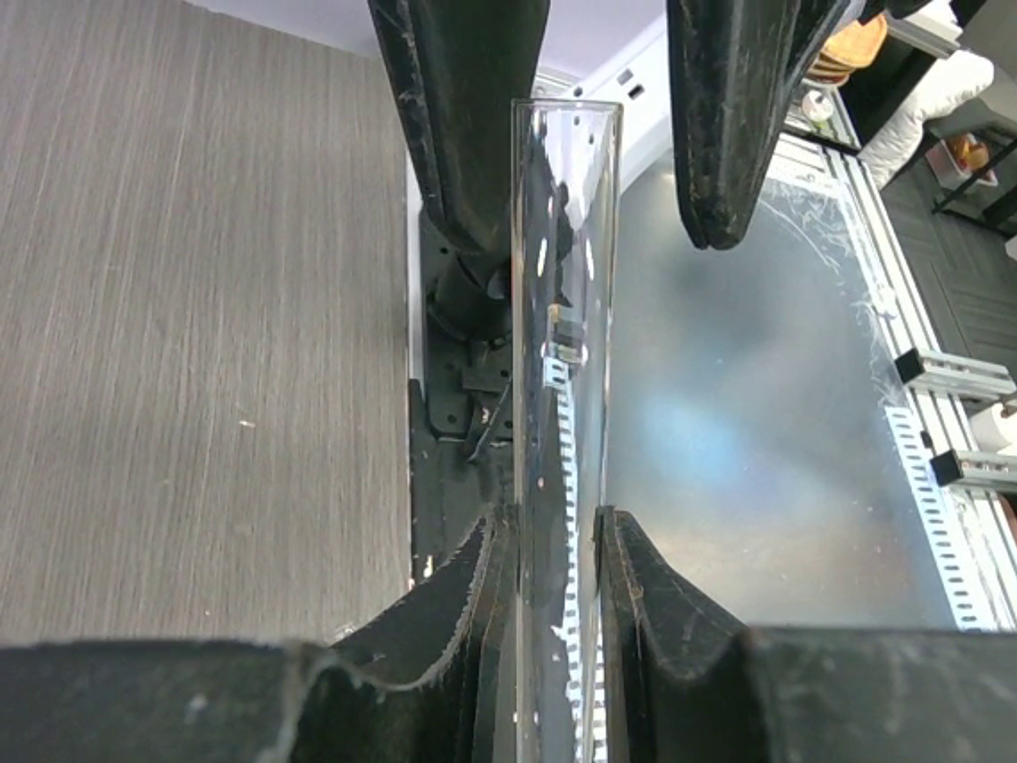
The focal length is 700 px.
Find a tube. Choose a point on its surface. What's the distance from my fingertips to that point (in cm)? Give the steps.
Where the fingertips would meet: at (557, 518), depth ~ 14.9 cm
Tube: at (565, 142), depth ~ 11.8 cm
Forward = object depth - fingertip depth = 11.8 - 14.9 = -3.1 cm
Right of the fingertips ~ 0.2 cm
Down from the fingertips ~ -6.7 cm
Distance = sqrt(forward**2 + right**2 + down**2) = sqrt((-3.1)**2 + 0.2**2 + (-6.7)**2) = 7.4 cm
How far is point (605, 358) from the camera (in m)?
0.14
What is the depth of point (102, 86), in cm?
46.5
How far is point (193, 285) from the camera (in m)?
0.43
